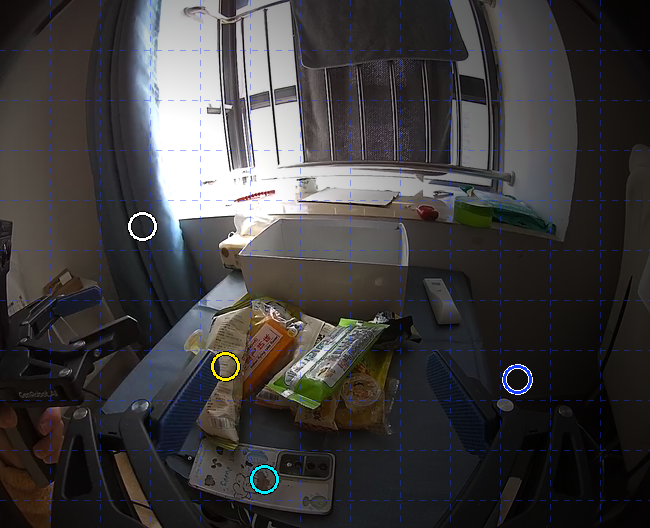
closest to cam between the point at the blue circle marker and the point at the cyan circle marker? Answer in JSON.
{"result": "point at the cyan circle marker"}
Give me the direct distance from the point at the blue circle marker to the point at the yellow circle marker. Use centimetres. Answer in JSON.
{"result_cm": 92.9}
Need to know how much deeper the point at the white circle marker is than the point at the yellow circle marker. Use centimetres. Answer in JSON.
{"result_cm": 33.1}
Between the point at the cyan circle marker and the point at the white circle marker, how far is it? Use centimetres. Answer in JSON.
{"result_cm": 72.4}
